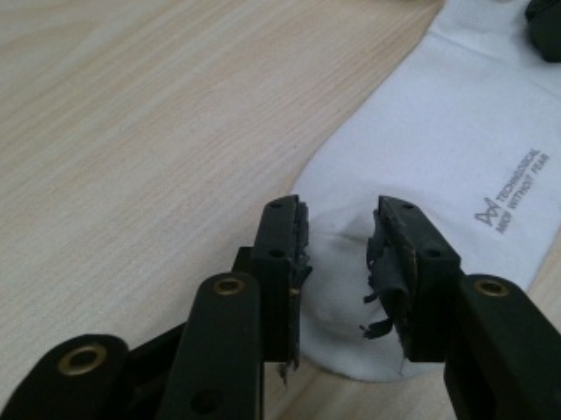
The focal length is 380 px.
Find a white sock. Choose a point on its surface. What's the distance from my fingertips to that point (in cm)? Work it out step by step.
Where the fingertips would meet: pixel (339, 235), depth ≈ 11.4 cm
White sock: pixel (481, 132), depth ≈ 14.9 cm
Forward = object depth - fingertip depth = 14.9 - 11.4 = 3.5 cm
Right of the fingertips ≈ 5.9 cm
Down from the fingertips ≈ -3.8 cm
Distance = √(forward² + right² + down²) = √(3.5² + 5.9² + (-3.8)²) = 7.8 cm
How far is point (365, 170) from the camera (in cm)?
13.6
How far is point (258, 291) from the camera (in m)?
0.069
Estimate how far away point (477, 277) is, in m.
0.072
